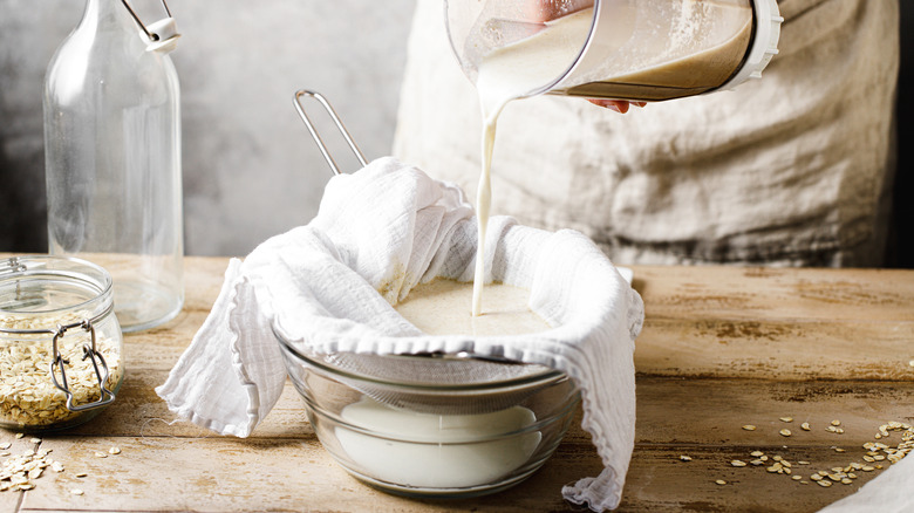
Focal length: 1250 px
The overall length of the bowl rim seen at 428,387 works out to 19 centimetres.
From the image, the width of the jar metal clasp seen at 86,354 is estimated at 4 centimetres.
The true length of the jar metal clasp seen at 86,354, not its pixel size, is 6 centimetres.
